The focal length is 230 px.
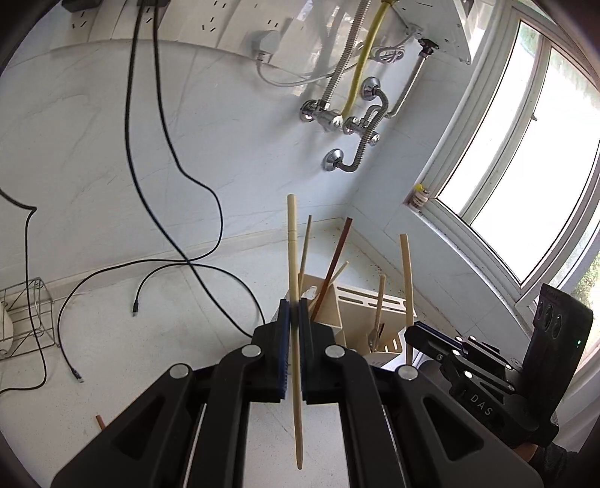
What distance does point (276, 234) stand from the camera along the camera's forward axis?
1.989 ft

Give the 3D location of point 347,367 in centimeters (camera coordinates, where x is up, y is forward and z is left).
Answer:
(-3.7, 6.6, -1.6)

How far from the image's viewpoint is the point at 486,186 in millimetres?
517

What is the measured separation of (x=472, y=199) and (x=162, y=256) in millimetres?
857

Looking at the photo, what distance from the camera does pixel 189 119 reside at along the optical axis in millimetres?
258

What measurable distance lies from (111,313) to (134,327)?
5.4cm

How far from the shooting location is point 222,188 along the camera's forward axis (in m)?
0.394

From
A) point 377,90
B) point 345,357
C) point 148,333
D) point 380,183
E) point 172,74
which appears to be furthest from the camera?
point 380,183

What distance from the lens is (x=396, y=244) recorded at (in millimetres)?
687

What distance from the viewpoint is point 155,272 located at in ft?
1.301

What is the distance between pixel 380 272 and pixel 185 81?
708 mm

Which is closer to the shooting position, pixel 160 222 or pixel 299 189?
pixel 160 222

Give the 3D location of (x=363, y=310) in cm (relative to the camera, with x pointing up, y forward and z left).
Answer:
(-8.3, 30.9, -9.4)

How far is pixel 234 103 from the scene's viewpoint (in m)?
0.283

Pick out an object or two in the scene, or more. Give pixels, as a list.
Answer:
- pale chopstick (293, 255)

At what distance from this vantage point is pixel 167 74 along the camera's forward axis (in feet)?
0.614

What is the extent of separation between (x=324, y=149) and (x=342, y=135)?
0.059m

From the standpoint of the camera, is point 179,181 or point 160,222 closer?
point 179,181
